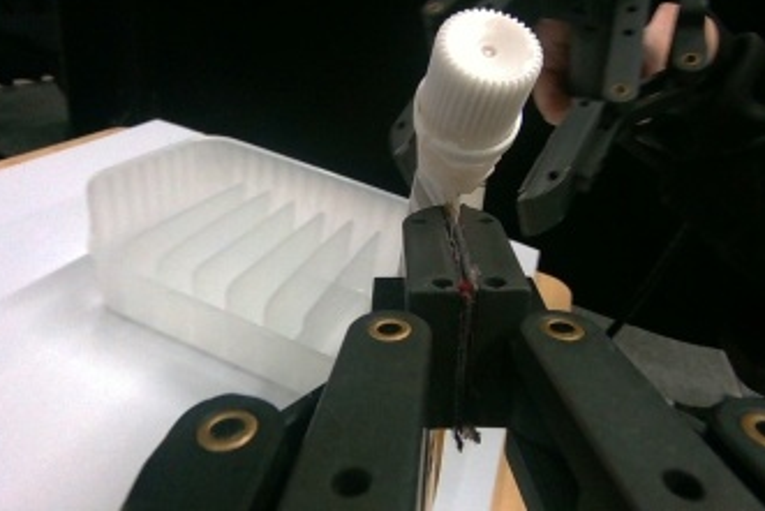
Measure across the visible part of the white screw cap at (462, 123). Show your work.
Physical size ≈ 3.8 cm
Endpoints: (434, 205), (502, 13)
Apparent size = √((502 - 434)² + (205 - 13)²) = 204 px
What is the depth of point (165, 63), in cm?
131.0
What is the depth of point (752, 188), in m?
0.297
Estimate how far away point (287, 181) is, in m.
0.408
